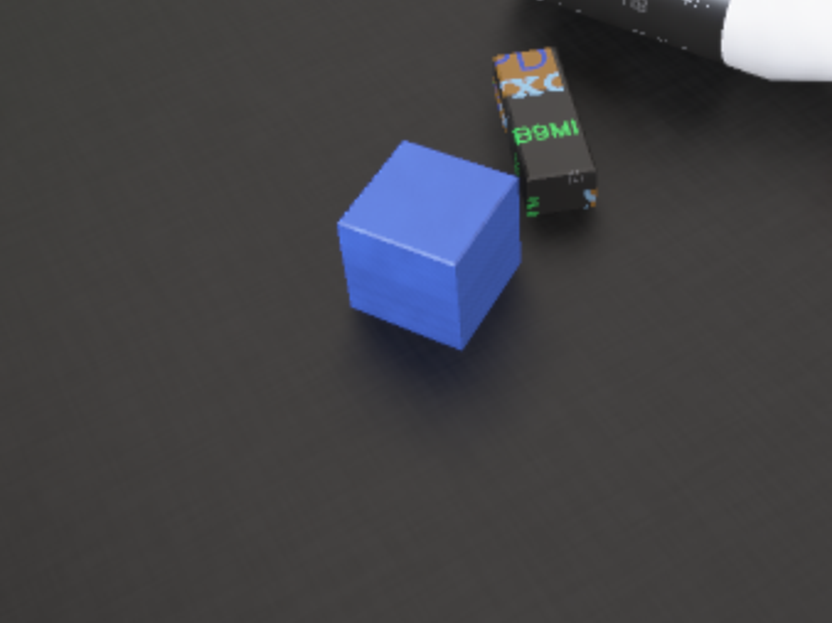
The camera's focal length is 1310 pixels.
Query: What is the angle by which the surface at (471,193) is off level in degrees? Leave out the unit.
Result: 0
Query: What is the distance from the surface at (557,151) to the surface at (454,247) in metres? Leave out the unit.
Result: 0.06
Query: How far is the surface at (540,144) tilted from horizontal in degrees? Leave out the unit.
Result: 0
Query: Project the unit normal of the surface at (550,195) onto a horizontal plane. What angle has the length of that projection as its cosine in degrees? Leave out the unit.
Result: 0
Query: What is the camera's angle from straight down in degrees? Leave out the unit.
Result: 40
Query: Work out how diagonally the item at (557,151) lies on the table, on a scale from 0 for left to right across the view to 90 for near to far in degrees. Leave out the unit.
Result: 83
